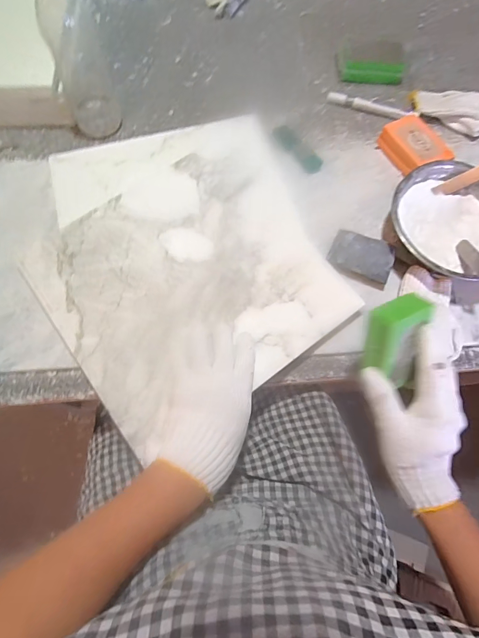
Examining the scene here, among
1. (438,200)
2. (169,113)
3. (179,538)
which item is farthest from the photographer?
(169,113)

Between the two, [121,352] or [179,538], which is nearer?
[179,538]

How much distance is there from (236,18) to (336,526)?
801mm

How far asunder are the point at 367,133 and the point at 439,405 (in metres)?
0.42

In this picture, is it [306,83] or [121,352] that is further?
[306,83]

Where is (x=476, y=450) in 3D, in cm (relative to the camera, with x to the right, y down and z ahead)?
(71.4, 39.6, 110.4)

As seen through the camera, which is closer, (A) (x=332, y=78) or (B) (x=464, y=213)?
(B) (x=464, y=213)

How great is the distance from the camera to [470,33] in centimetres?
64.0

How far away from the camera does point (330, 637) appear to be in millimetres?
175

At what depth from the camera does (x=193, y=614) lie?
19.5 centimetres

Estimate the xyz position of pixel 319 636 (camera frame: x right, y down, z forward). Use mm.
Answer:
(38, 150, 175)

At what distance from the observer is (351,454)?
0.42 metres

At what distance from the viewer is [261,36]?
62.6 cm

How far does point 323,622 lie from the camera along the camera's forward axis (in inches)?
7.17

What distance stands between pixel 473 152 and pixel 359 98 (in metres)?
0.19

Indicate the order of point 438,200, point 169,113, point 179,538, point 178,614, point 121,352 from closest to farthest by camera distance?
point 178,614, point 179,538, point 121,352, point 438,200, point 169,113

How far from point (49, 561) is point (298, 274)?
35.7cm

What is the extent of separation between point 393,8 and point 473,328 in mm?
611

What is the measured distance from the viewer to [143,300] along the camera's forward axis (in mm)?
428

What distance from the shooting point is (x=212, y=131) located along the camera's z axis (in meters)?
0.53

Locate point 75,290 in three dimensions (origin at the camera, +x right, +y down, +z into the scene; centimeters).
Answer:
(-19.2, -3.4, 43.2)

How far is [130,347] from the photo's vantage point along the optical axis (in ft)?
1.35

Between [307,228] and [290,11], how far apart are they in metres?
0.47
